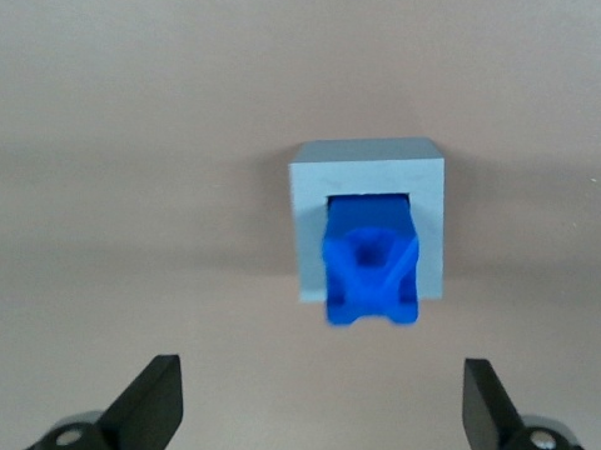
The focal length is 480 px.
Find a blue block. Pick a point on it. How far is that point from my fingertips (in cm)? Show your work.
Where the fingertips would meet: pixel (331, 357), depth ≈ 15.5 cm
Blue block: pixel (371, 244), depth ≈ 23.7 cm
Ahead = object depth - fingertip depth = 23.7 - 15.5 = 8.2 cm
Right of the fingertips ≈ 1.5 cm
Down from the fingertips ≈ -2.8 cm
Total distance = √(ahead² + right² + down²) = √(8.2² + 1.5² + (-2.8)²) = 8.8 cm
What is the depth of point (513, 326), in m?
0.399
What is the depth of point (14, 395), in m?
0.413
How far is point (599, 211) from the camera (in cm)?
37.3
